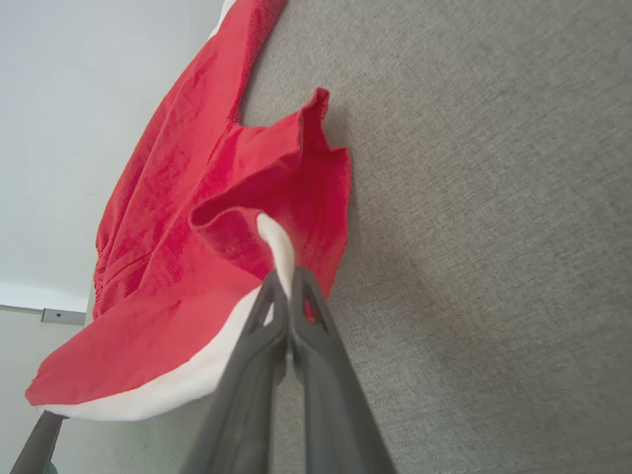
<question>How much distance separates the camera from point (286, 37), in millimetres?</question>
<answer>The camera is 246 mm from point (286, 37).</answer>
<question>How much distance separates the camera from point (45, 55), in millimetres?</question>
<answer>Somewhere near 575 mm.</answer>
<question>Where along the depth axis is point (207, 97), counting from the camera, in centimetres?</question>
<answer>About 29.9 cm from the camera.</answer>
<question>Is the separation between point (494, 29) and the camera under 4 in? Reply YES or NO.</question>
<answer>NO.</answer>
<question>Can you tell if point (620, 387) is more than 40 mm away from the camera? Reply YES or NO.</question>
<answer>YES.</answer>
